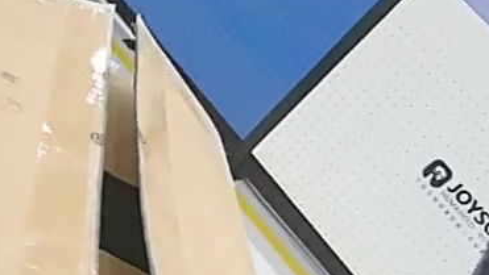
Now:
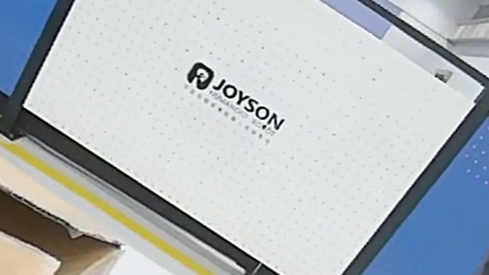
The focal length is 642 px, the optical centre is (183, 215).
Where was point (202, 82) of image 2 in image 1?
[437, 180]
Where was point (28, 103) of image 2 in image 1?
[258, 152]
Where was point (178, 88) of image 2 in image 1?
[410, 180]
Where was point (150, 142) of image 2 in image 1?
[357, 217]
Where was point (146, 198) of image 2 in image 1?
[336, 269]
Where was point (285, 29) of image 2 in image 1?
out of view
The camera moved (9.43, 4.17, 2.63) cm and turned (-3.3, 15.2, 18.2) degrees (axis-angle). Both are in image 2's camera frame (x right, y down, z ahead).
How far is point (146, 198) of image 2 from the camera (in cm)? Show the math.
In image 1: (336, 269)
Lens distortion: small
Corrected for the turn = (336, 269) rotated by (3.3, -15.2, -18.2) degrees = (169, 209)
Shift in x = 169 − 146 = 23 px
Pixels from centre = 169 − 183 = -14 px
Depth = (focal length × move right − pixels from centre × move ahead) / shift = (642 × 9.43 − (-14) × 2.63) / 23 = (6054.06 − (-36.82)) / 23 = 6090.88 / 23 = 264.8 cm
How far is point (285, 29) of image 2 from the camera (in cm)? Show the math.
In image 1: out of view, so can't triangulate
Depth by eye ≈ 235.1 cm
